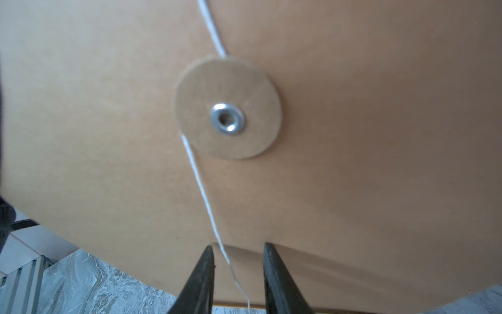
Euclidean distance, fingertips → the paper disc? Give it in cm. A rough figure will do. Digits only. 8
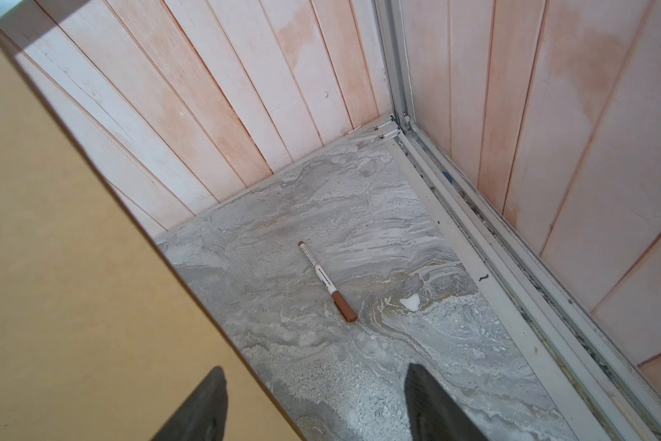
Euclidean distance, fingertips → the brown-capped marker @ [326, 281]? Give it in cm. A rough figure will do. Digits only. 27
